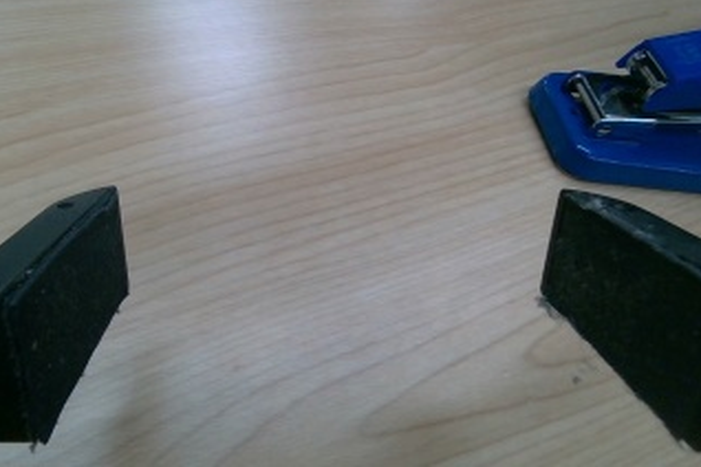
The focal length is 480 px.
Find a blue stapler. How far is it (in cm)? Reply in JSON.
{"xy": [649, 126], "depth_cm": 16.4}
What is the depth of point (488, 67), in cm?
20.8
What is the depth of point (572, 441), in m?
0.114
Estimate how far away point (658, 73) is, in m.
0.157
